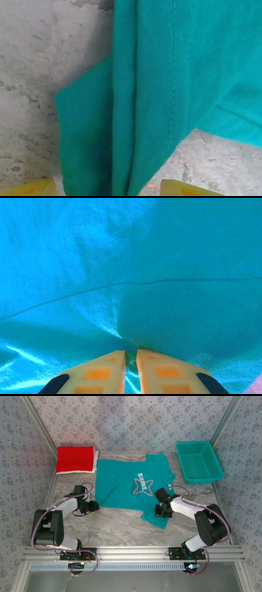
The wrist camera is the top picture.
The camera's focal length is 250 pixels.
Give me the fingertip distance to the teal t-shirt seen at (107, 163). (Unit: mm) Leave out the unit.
11
